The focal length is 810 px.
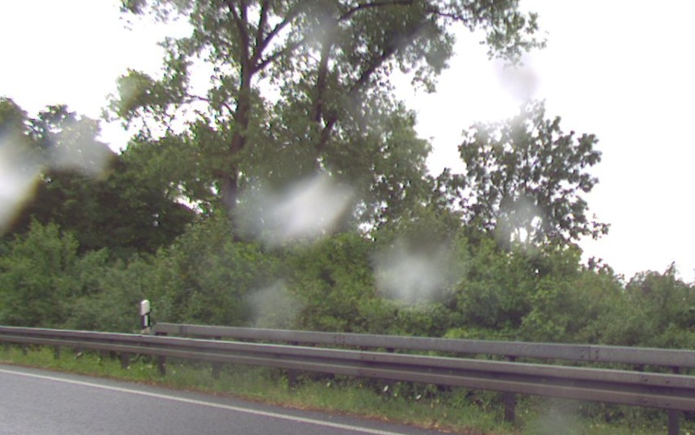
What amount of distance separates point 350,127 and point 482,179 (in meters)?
7.62

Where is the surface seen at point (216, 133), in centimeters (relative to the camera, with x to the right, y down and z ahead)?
(-503, -318, 3381)

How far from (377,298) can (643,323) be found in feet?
17.4

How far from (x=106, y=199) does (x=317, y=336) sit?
23061mm

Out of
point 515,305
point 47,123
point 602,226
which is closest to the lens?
point 515,305

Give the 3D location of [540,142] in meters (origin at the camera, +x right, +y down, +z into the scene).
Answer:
(9.03, -3.40, 37.28)

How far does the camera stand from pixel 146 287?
22.0 m

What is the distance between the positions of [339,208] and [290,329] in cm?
1790

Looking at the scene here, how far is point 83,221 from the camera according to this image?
30283 mm

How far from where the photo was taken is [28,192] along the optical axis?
3243 centimetres

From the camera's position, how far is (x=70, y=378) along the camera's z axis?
47.3 ft

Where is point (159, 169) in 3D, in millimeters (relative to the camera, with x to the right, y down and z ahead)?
(-6664, -1617, 31324)

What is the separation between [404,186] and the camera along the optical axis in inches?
1256

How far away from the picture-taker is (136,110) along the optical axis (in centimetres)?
3246

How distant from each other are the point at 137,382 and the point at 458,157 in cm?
3128

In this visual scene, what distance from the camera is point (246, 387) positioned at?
12.9 m

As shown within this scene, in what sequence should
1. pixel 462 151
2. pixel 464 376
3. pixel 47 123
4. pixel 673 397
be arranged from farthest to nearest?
pixel 462 151 → pixel 47 123 → pixel 464 376 → pixel 673 397

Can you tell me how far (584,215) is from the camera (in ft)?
112

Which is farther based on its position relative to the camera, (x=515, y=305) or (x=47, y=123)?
(x=47, y=123)

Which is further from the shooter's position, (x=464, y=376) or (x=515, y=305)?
(x=515, y=305)

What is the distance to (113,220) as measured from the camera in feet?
103

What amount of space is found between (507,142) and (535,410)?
33.2 m
